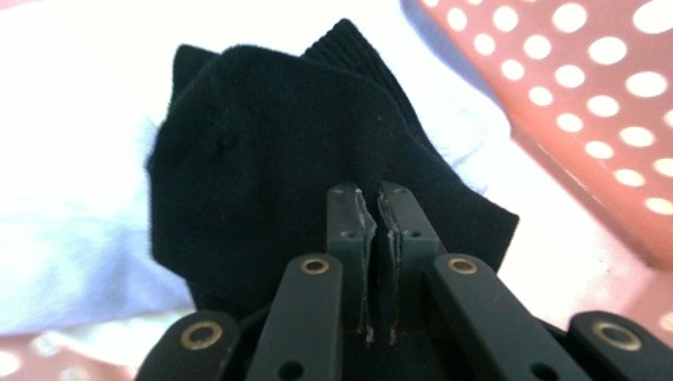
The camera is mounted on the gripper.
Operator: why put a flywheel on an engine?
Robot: It stores rotational energy to smooth out the uneven power pulses.
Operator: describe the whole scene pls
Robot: A dark two-fingered gripper reaches down over a piece of black fabric with a ribbed edge. The fabric lies on white and pale blue cloth inside a pinkish plastic basket with round holes. The light is bright and washes out part of the cloth.
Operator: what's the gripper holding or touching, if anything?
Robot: looks to be at the black fabric, grip unclear
Operator: Identify the one closer to the camera: the point at (613, 273) or the point at (616, 26).
Robot: Weighing the point at (613, 273) against the point at (616, 26) for camera distance, the nearer is the point at (616, 26).
Operator: Measured from the camera, is the point at (224, 38) farther than the point at (270, 150)? Reply YES or NO.
Robot: YES
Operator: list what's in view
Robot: gripper, black fabric item, pale cloth, pink perforated basket
